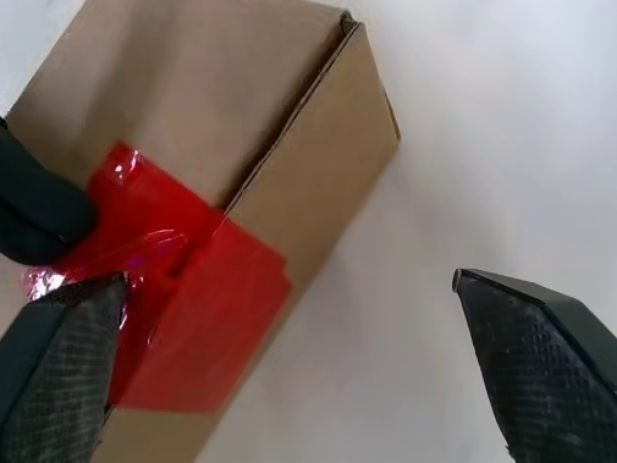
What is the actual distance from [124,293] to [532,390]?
7.8 cm

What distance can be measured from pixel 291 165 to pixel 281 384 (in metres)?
0.069

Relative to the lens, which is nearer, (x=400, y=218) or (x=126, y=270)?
(x=126, y=270)

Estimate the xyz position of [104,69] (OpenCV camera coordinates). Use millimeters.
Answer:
(-60, -48, 137)

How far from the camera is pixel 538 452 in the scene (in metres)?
0.075

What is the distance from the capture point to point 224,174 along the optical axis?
109mm

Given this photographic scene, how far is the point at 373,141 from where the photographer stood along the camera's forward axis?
14.1 cm

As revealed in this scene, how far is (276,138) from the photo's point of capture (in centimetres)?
10.9

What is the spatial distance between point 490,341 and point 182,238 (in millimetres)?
67

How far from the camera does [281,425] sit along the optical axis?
0.140 meters

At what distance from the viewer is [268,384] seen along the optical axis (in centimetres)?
14.7

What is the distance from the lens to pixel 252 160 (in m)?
0.108

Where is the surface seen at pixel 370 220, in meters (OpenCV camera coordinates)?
(0.019, -0.003, 0.152)

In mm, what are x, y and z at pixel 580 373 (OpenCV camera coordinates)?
(36, 19, 66)

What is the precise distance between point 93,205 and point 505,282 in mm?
93

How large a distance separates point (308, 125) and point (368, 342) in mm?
63

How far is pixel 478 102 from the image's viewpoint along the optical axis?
152mm

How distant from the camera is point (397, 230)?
0.147 m
